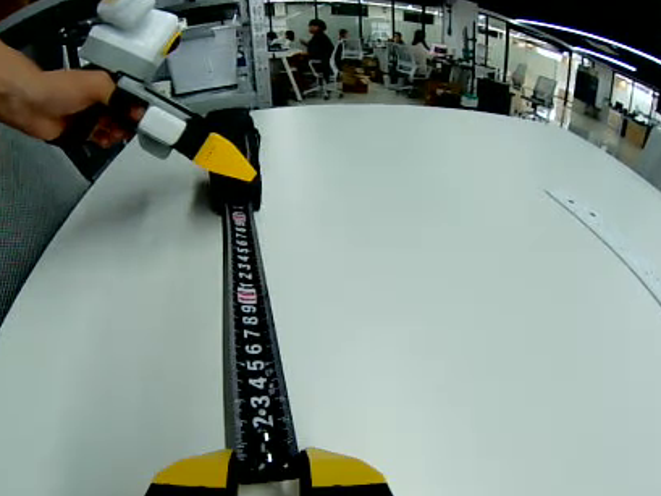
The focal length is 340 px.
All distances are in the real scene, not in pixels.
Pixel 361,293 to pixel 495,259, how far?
12.1 cm
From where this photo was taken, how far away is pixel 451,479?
11.8 cm
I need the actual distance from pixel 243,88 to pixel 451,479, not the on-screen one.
128.2 cm
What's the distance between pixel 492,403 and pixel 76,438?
21.4 cm
